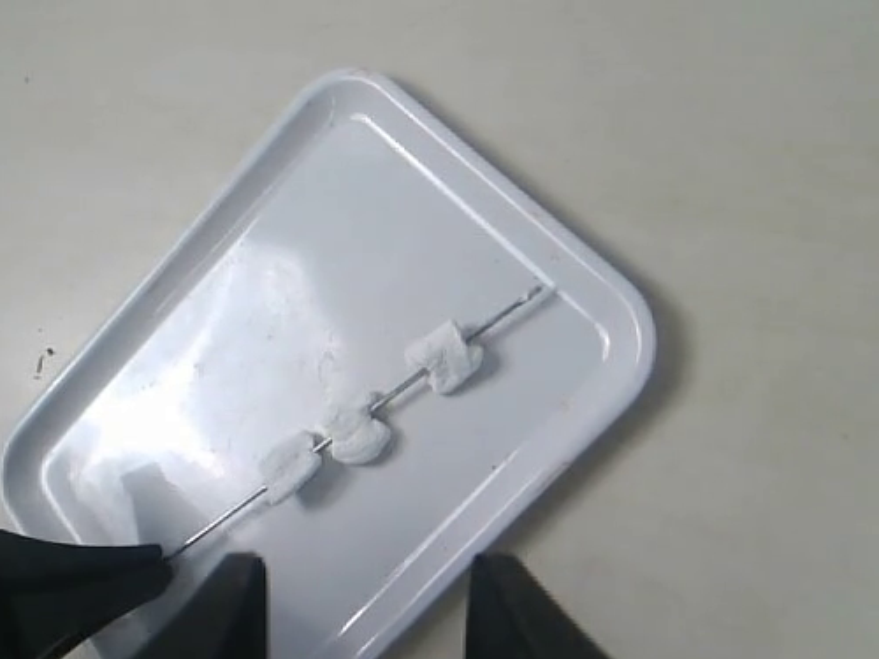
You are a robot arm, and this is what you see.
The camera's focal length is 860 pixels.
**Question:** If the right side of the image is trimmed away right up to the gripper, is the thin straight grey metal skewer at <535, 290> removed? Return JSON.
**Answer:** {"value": "yes"}

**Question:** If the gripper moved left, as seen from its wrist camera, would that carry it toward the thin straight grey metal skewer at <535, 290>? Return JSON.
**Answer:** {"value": "no"}

